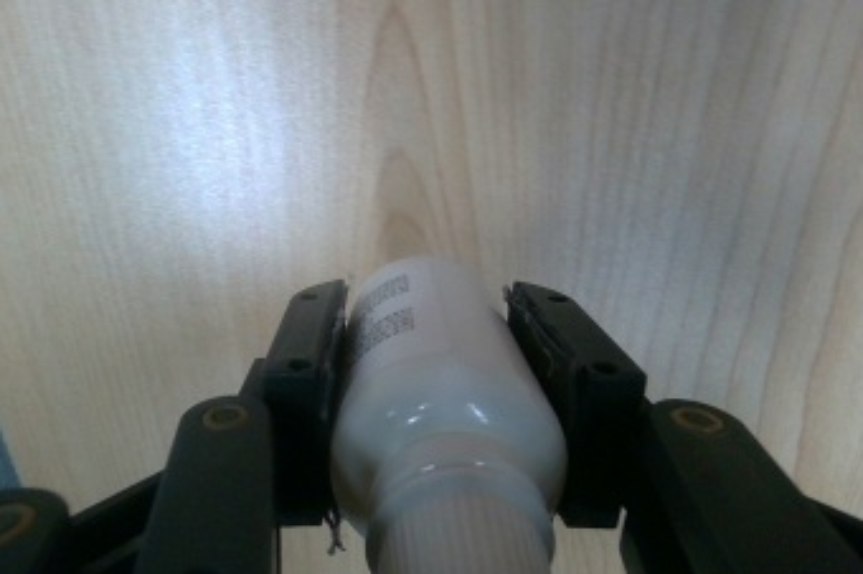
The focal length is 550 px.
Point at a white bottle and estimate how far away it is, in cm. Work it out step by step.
Pixel: (450, 450)
Edges: (333, 433), (559, 433)
Span in the image = 559 - 333 = 226 px
True span: about 3.0 cm
Depth = focal length * true span / span in the image = 550 * 3.0 / 226 = 7.3 cm
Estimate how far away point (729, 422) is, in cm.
7.0
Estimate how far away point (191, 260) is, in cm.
14.4
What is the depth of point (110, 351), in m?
0.155
